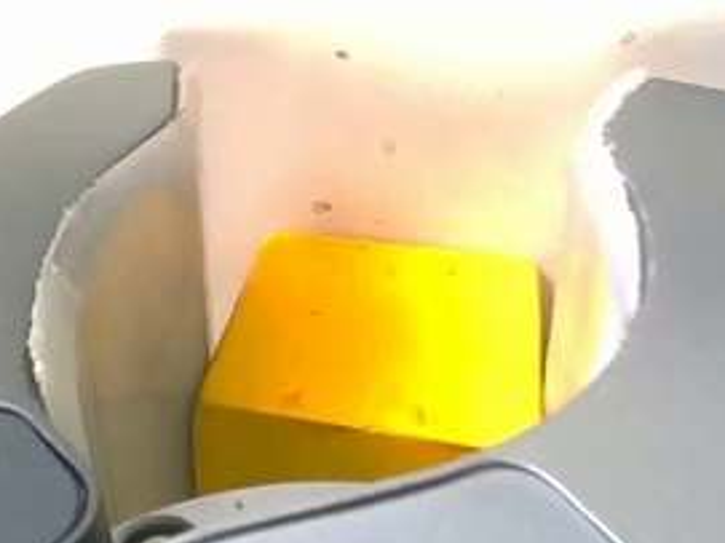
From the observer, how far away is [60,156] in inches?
3.70

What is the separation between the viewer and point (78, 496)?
6.7 centimetres

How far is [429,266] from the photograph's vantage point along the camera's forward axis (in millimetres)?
143

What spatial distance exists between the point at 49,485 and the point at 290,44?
0.084 meters

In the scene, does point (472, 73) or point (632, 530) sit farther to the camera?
point (472, 73)

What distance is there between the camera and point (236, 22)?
138 mm

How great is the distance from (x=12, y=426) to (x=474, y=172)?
0.285ft

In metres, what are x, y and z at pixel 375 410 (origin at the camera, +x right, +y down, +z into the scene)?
(0.001, 0.015, 0.120)

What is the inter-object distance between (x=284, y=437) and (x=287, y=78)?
49 mm

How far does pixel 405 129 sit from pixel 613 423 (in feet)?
0.260

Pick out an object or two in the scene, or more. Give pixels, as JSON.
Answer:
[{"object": "yellow cube", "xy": [370, 359]}]

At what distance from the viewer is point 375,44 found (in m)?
0.136

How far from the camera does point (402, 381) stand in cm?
12.4

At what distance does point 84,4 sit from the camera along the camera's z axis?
0.140m

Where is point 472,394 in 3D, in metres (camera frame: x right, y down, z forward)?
(0.012, 0.014, 0.123)

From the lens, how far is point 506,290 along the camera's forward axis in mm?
138
